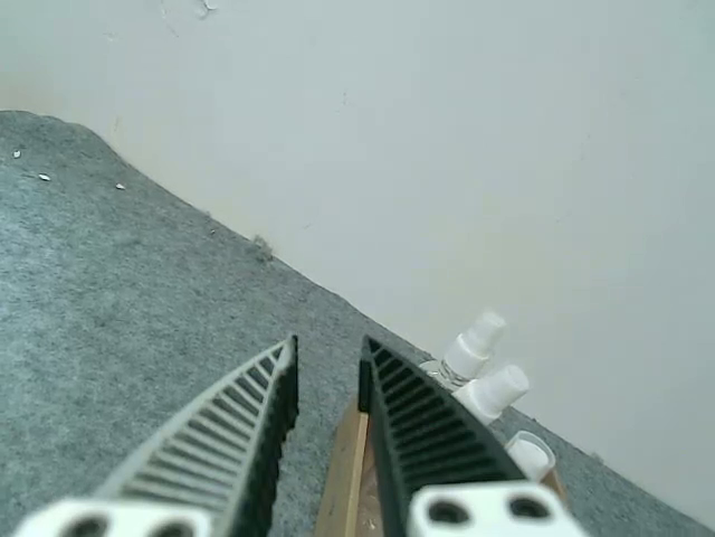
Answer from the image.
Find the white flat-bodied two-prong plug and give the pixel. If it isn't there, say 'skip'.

skip

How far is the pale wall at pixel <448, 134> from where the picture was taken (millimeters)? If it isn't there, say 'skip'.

approximately 492 mm

